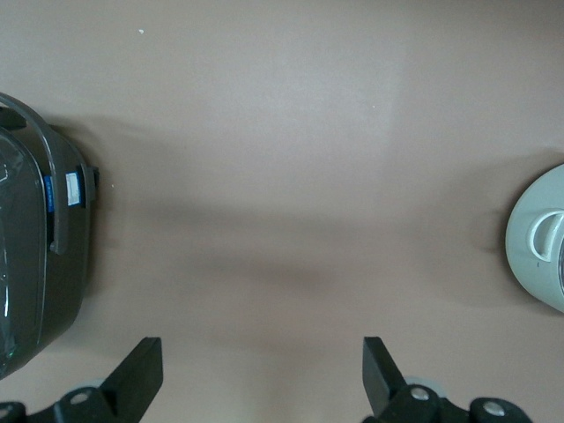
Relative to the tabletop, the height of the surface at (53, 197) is 137 mm.
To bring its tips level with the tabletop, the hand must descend 406 mm.
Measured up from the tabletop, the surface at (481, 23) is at 0 mm.
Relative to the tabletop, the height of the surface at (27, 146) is 128 mm.
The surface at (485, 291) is 0 mm above the tabletop.
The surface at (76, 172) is 84 mm above the tabletop.
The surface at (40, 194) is 148 mm above the tabletop.
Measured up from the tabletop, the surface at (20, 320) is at 163 mm.
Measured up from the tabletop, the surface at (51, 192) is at 136 mm.
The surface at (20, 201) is 156 mm above the tabletop.
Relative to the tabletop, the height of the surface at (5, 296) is 173 mm.
